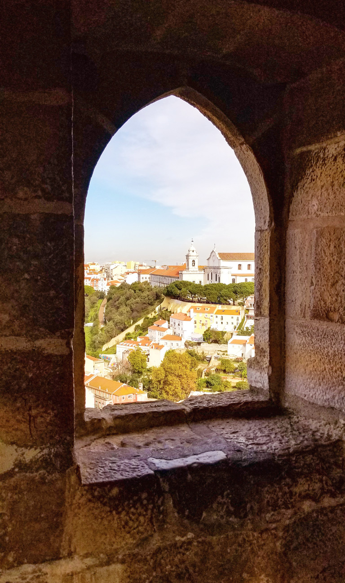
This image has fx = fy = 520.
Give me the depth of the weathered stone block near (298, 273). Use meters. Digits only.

2.10

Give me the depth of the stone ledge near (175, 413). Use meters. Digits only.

2.06

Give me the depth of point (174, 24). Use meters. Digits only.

1.87

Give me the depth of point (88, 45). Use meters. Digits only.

1.88

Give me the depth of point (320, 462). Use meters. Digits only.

1.88

